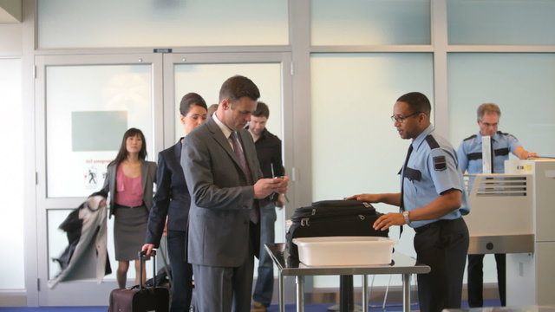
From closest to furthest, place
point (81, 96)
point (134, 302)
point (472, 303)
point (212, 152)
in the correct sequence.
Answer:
point (212, 152) < point (134, 302) < point (472, 303) < point (81, 96)

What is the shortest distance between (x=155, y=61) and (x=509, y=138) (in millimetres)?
3092

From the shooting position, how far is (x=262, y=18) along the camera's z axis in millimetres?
5336

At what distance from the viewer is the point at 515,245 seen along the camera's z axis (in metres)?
3.78

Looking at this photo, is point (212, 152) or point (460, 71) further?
point (460, 71)

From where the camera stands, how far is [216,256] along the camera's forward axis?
2.47 m

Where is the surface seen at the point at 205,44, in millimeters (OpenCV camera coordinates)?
(-646, -1006, 5328)

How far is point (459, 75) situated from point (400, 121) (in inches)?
112

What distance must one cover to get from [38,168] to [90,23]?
1378mm

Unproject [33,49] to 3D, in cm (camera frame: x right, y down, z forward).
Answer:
(-217, -94, 525)

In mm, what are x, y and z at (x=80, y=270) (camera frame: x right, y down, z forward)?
(-1537, 895, 4598)

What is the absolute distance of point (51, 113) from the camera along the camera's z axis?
17.4 ft

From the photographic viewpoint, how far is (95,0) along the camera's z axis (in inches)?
210

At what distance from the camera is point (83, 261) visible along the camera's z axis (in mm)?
4625

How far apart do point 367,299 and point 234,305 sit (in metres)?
0.71

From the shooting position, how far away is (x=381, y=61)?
213 inches

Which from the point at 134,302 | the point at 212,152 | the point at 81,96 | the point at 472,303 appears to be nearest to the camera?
the point at 212,152

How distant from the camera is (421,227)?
2.80 metres

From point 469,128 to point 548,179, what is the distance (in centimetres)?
172

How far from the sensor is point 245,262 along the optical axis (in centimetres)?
260

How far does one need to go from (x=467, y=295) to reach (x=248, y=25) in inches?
118

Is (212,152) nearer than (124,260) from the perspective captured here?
Yes

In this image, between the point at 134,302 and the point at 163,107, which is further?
the point at 163,107
